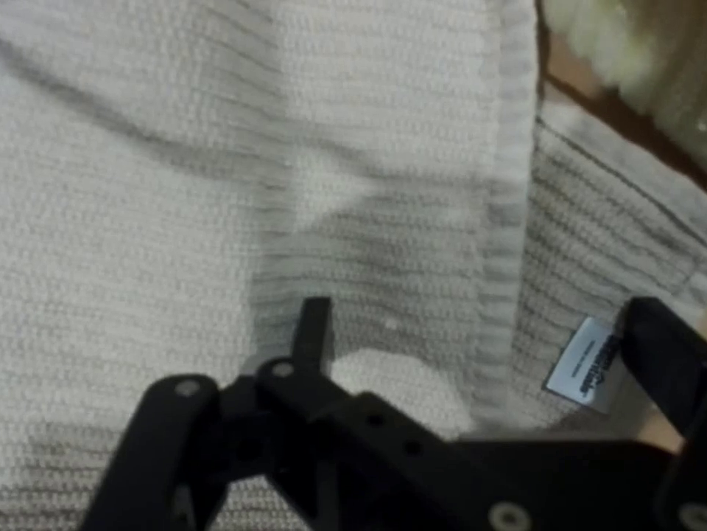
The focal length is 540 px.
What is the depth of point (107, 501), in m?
0.080
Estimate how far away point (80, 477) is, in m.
0.144
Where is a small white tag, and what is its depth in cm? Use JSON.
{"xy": [587, 377], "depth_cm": 16.4}
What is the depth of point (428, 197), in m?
0.153
